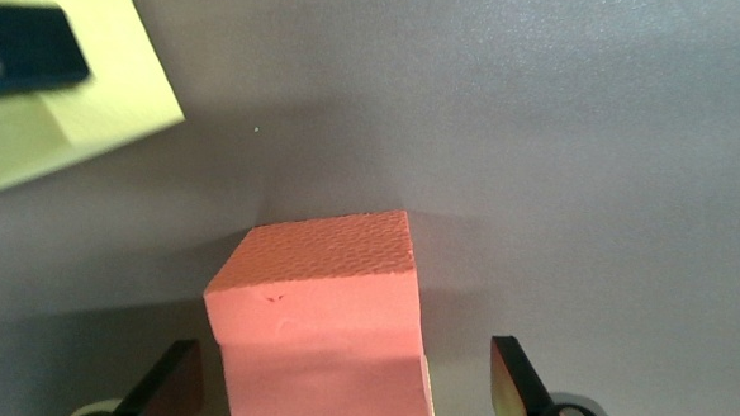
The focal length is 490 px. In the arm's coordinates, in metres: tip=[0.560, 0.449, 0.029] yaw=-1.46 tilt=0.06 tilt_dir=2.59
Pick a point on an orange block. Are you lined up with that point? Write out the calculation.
Orange block: at (313, 302)
Spot straight below the gripper: (347, 346)
Error right in the picture ≈ -0.005 m
Error up in the picture ≈ 0.030 m
Picture right, in the arm's axes = (cos(yaw), sin(yaw)) = (cos(-1.46), sin(-1.46)) = (0.111, -0.994)
Picture up, in the arm's axes = (-sin(yaw), cos(yaw)) = (0.994, 0.111)
Move = error right × picture right + error up × picture up = -0.005 × (0.111, -0.994) + 0.030 × (0.994, 0.111) = (0.029, 0.008) m
New position = tip + move = (0.560, 0.449) + (0.029, 0.008) = (0.589, 0.457) m
Length of the move = √(0.029² + 0.008²) = 0.030 m
Lined up (within 0.02 m)? 0.030 ≥ 0.02, so no
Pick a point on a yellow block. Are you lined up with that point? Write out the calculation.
Yellow block: at (28, 135)
Spot straight below the gripper: (347, 346)
Error right in the picture ≈ -0.076 m
Error up in the picture ≈ 0.075 m
Picture right, in the arm's axes = (cos(yaw), sin(yaw)) = (cos(-1.46), sin(-1.46)) = (0.111, -0.994)
Picture up, in the arm's axes = (-sin(yaw), cos(yaw)) = (0.994, 0.111)
Move = error right × picture right + error up × picture up = -0.076 × (0.111, -0.994) + 0.075 × (0.994, 0.111) = (0.066, 0.084) m
New position = tip + move = (0.560, 0.449) + (0.066, 0.084) = (0.626, 0.533) m
Length of the move = √(0.066² + 0.084²) = 0.107 m
Lined up (within 0.02 m)? 0.107 ≥ 0.02, so no
